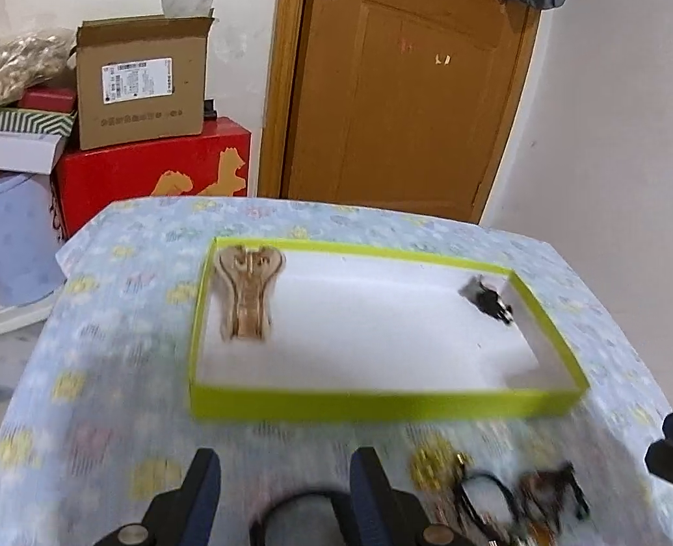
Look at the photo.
Prompt: Is the gap between the camera and the point at 307,470 smaller than 10 centimeters?
Response: No.

Prompt: What distance separates the point at 302,354 from the camera, in cm? Leave out the unit.
Response: 26.2

Prompt: Give me the depth of the point at 440,243. (in cm) Leave out the unit.
Response: 44.9

Prompt: I wonder if the point at 128,41 is further away from the camera than the point at 289,486.
Response: Yes.

Prompt: So how far away from us is the point at 233,278 in this picture, in cm? Leave out the unit.
Response: 25.0

Prompt: What's the as-the-crow-flies distance from the point at 307,470 to the point at 233,278, in cm? Leave out the unit.
Response: 12.7

Prompt: What's the range from the camera to the point at 134,241, in cm? Leave out the unit.
Response: 34.4

Prompt: If I drew a straight line from the point at 302,354 to the point at 440,243, how long would it be, in cm? Leave out the unit.
Response: 25.2

